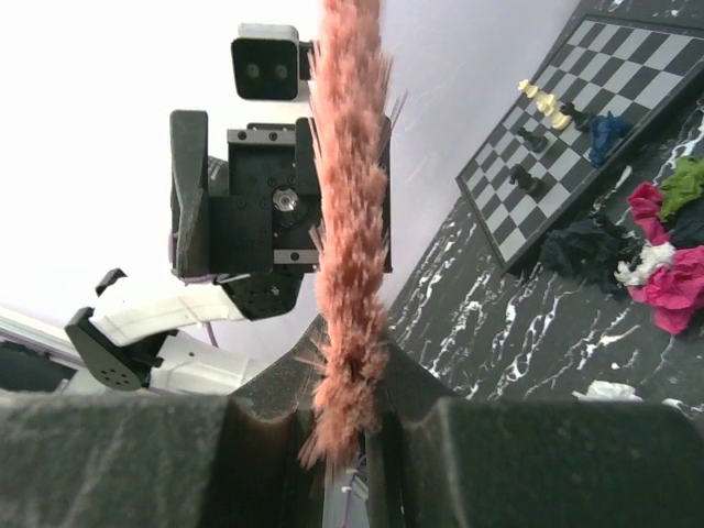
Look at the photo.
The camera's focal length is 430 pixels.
- proximity winner the spot at pixel (116, 83) vs the spot at pixel (457, 331): spot at pixel (457, 331)
- the spot at pixel (543, 178) camera range (metres): 0.537
- Euclidean the spot at pixel (97, 81)–the spot at pixel (212, 210) (metres): 0.618
- the spot at pixel (50, 72)/the spot at pixel (212, 210) closer to camera: spot at pixel (212, 210)
- camera depth of the spot at pixel (97, 81) (metres): 0.709
- the spot at pixel (101, 340) depth (metres): 0.470
